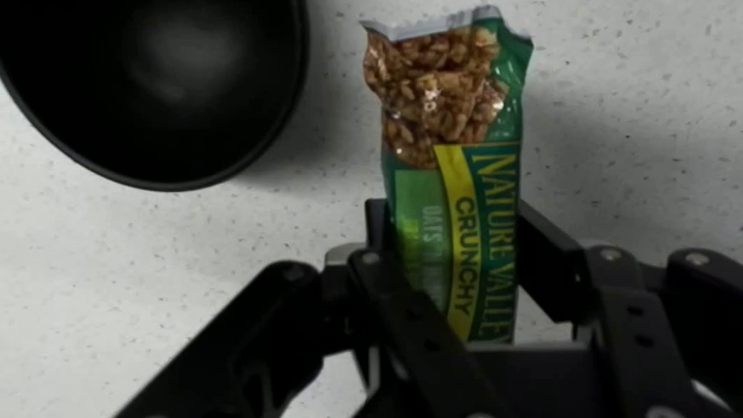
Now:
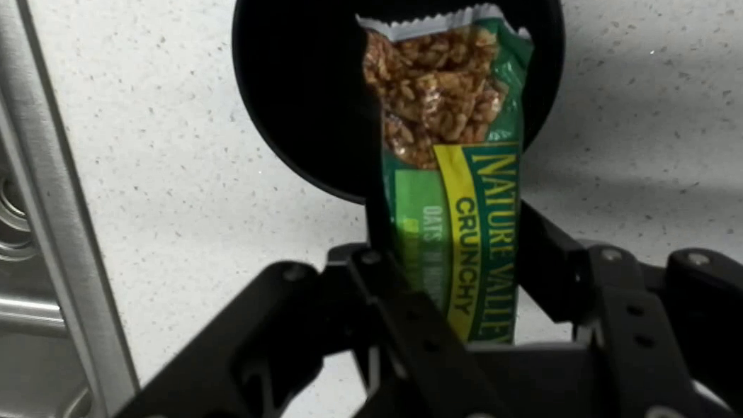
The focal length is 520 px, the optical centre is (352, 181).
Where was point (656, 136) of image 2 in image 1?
hidden
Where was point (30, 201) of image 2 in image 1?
out of view
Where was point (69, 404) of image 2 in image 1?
out of view
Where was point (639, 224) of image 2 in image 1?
hidden
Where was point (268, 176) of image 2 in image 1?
hidden
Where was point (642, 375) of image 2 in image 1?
on the gripper
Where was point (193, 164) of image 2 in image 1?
out of view
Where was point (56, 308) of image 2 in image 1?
out of view
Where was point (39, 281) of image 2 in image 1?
out of view
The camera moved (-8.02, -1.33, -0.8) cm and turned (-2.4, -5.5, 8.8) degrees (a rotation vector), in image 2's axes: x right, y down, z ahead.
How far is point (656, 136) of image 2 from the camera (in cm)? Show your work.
Same point in image 1: hidden, so can't triangulate
Depth by eye: about 25.3 cm
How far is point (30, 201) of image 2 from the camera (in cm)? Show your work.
Same point in image 1: out of view, so can't triangulate
Depth by eye: about 32.4 cm
